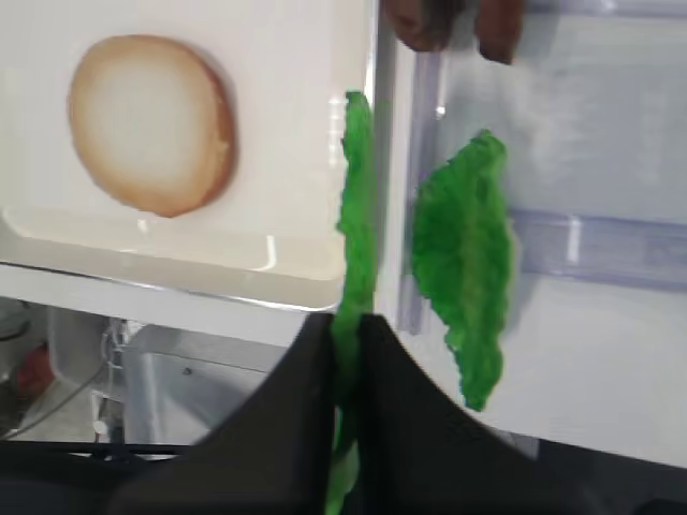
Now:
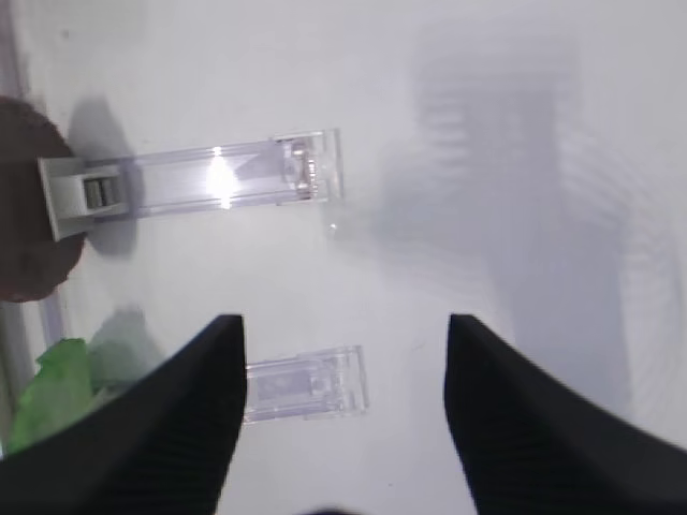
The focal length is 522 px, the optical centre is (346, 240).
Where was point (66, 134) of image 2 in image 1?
out of view
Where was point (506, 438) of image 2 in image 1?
on the gripper
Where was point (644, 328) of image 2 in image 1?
out of view
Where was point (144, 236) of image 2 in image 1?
[567, 39]
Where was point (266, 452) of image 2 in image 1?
[622, 324]
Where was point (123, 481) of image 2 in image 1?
on the gripper
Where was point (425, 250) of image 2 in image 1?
out of view
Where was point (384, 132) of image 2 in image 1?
out of view
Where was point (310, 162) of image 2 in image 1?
out of view
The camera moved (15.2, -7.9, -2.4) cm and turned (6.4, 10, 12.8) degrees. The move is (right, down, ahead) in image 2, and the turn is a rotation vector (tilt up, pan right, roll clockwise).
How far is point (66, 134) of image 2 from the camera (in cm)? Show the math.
Match in image 1: out of view, so can't triangulate
Depth by eye ≈ 28.6 cm
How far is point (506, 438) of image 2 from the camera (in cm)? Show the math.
Match in image 1: it moves with the camera, so can't triangulate
Depth by eye ≈ 8.3 cm
